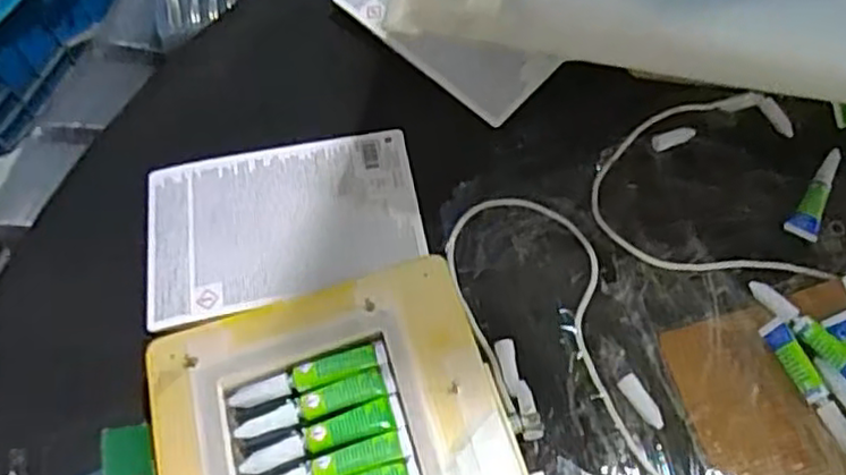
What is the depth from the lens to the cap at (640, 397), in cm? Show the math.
Edges: (621, 376), (662, 429)
True span across the view ~ 3.7 cm
Apparent span = sqrt((662 - 621)**2 + (429 - 376)**2) = 67 px
Focal length ~ 760 px
Depth = focal length * true span / apparent span = 760 * 3.7 / 67 = 42.0 cm
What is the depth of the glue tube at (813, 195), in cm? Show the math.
Edges: (839, 148), (795, 237)
True span across the view ~ 6.5 cm
Apparent span = sqrt((839 - 795)**2 + (237 - 148)**2) = 99 px
Depth = focal length * true span / apparent span = 760 * 6.5 / 99 = 49.9 cm
